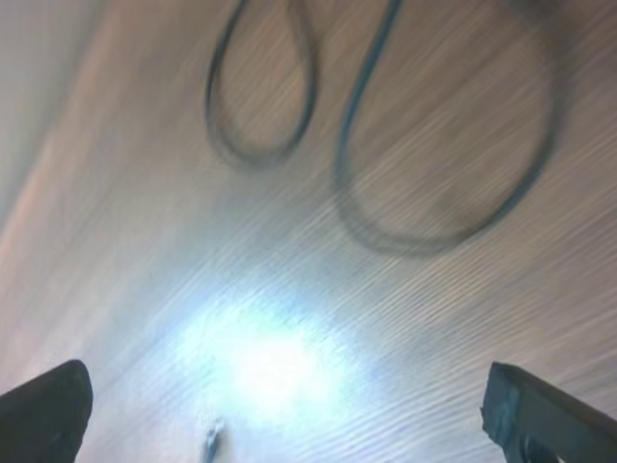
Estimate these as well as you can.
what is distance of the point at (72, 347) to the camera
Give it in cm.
40.4
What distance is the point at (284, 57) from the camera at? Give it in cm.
24.5
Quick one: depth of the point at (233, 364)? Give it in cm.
29.4
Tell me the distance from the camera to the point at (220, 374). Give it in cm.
30.2
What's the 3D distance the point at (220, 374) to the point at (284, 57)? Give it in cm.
22.1
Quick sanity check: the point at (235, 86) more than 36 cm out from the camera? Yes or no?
No
